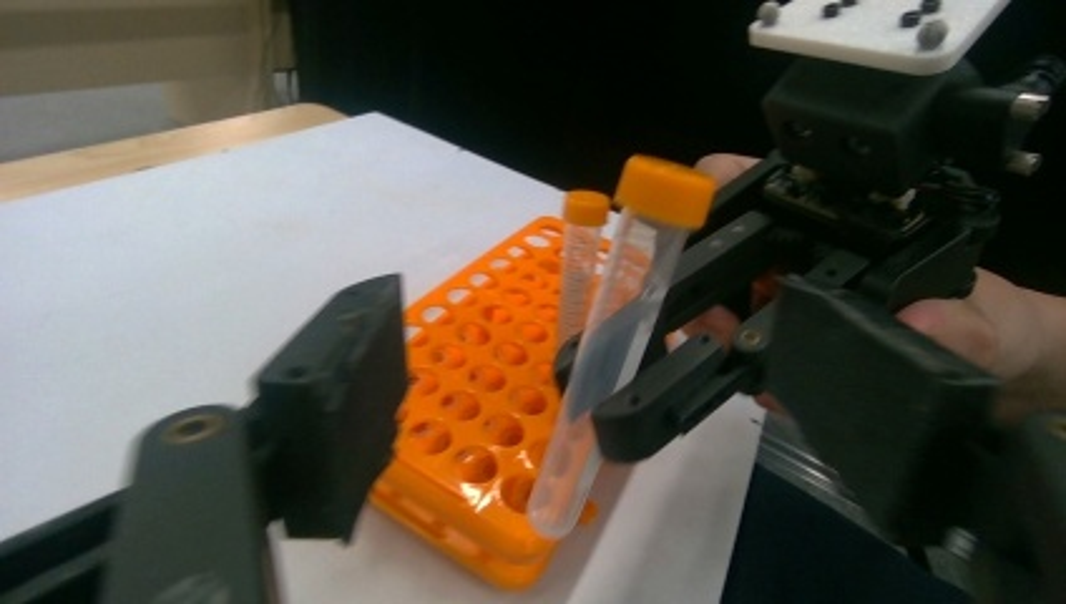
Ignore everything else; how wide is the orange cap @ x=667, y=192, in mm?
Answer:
That'd be about 12 millimeters.
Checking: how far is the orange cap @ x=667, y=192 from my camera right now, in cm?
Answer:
The camera is 11.7 centimeters from the orange cap @ x=667, y=192.
